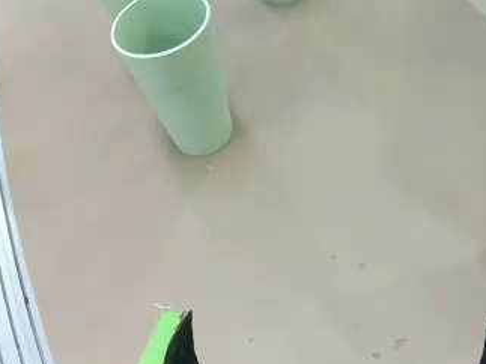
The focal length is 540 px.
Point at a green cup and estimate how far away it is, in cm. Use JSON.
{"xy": [179, 56], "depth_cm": 42.3}
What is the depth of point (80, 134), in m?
0.59
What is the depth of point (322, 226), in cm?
49.7
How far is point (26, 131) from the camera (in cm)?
60.3
